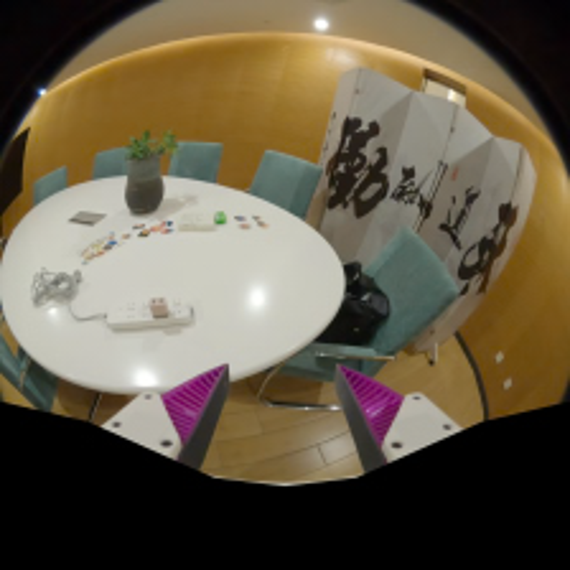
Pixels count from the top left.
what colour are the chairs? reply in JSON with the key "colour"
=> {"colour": "teal"}
I'm trying to tell which is farther from the camera, the round white table seen at (243, 319) or the spot seen at (141, 316). Reply in plain English.
=> Of the round white table seen at (243, 319) and the spot seen at (141, 316), the more distant from the viewpoint is the round white table.
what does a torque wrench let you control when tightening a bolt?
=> how much torque is applied
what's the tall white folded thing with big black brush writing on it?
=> It's a folding screen with calligraphy on it.
What's the depth to the white banner seen at (421, 166)? Round it. Reply in plain English.
=> Looking through the camera, the white banner seen at (421, 166) is about 1.10 metres away.
Find which of the spot at pixel (212, 344) and the spot at pixel (304, 438) lies farther from the camera. Reply in plain English.
=> From the camera's viewpoint, the farther of the spot at pixel (212, 344) and the spot at pixel (304, 438) is the spot at pixel (304, 438).
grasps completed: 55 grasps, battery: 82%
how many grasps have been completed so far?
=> 55 grasps have been completed.
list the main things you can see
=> There's a white table with a potted plant, a power strip, a coiled cable and small colourful pieces on it, plus chairs, a black bag on one chair and a folding screen.
